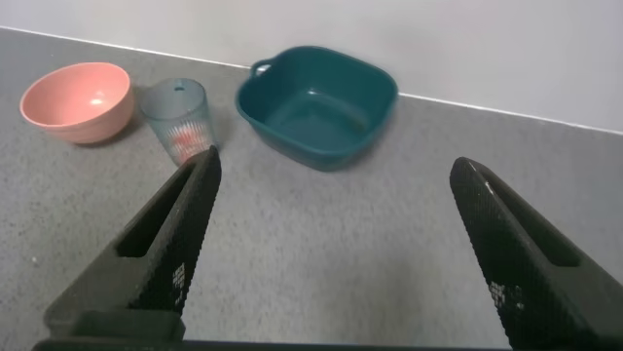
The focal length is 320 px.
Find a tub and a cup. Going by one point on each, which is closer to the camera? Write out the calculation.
Tub: pixel (316, 105), depth ~ 55.8 cm
Cup: pixel (177, 119), depth ~ 39.1 cm
Comparison: 39.1 < 55.8
Closer to the camera: cup
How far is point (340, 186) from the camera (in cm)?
46.3
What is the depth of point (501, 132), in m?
0.540
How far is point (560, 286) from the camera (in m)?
0.071
